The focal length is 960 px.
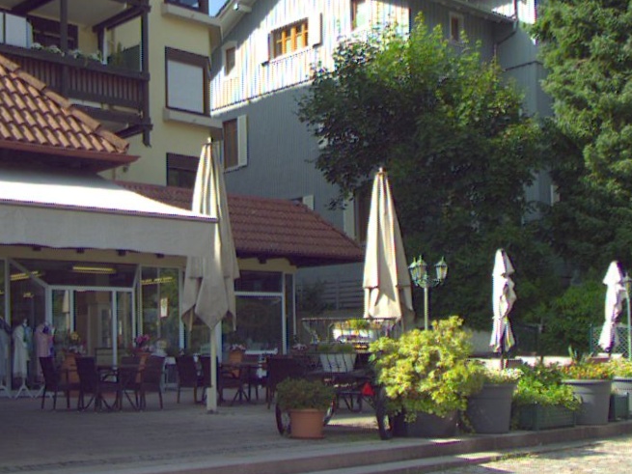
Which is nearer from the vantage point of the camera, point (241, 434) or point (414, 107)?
point (241, 434)

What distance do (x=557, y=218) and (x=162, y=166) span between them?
1011 cm

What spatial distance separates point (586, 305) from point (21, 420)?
14907 millimetres

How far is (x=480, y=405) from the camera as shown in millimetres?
12174

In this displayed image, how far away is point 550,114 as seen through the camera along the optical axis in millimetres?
26900

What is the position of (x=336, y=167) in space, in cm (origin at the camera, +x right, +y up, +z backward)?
(45, 180, -2682)

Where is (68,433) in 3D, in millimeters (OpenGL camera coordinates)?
(-2942, -2257, -11037)

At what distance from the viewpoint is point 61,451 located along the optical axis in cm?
917

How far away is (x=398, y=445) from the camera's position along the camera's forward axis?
1042 cm

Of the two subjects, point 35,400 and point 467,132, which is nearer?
point 35,400

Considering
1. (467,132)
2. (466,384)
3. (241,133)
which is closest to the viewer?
(466,384)

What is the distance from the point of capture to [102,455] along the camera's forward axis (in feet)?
29.4

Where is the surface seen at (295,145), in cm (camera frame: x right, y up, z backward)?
(-78, 295, -3287)

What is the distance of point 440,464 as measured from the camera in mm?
10339

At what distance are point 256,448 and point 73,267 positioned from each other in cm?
1212

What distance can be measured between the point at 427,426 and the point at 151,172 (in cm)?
1455

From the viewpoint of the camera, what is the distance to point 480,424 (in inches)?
480

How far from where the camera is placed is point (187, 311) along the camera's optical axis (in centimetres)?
1495

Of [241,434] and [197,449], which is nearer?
[197,449]

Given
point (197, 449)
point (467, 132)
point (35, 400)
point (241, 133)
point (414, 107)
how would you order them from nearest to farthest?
1. point (197, 449)
2. point (35, 400)
3. point (467, 132)
4. point (414, 107)
5. point (241, 133)

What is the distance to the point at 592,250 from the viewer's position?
1011 inches

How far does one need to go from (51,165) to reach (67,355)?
26.7 feet

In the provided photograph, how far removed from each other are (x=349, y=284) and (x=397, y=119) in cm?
518
